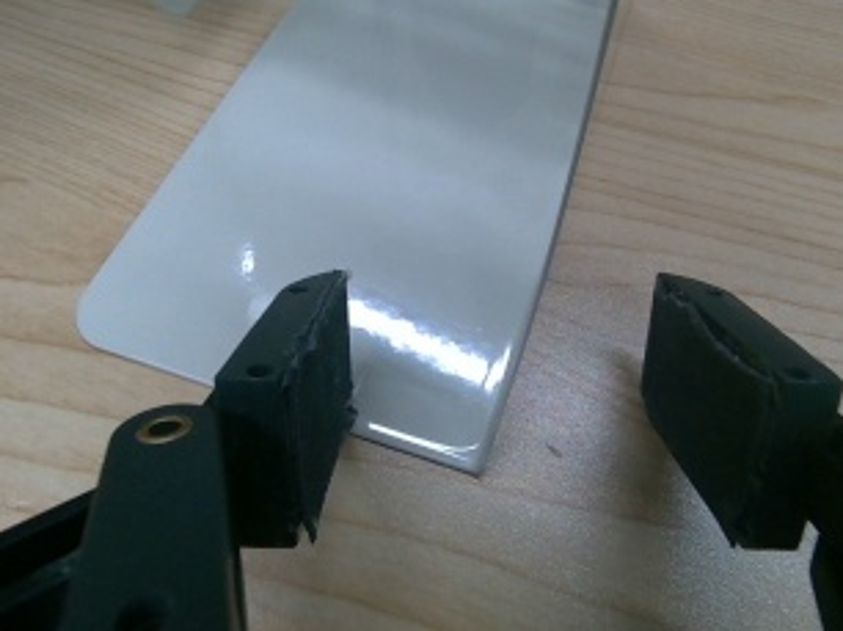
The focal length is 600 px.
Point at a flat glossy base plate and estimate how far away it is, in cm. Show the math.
Position in the image: (395, 150)
Edges: (215, 112), (558, 226)
Size in pixels = √((558 - 215)² + (226 - 112)²) = 361 px
Physical size ≈ 8.6 cm
Depth = focal length · physical size / size in pixels = 600 · 8.6 / 361 = 14.3 cm
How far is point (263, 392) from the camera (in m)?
0.07
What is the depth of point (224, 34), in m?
0.16
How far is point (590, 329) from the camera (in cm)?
11.5
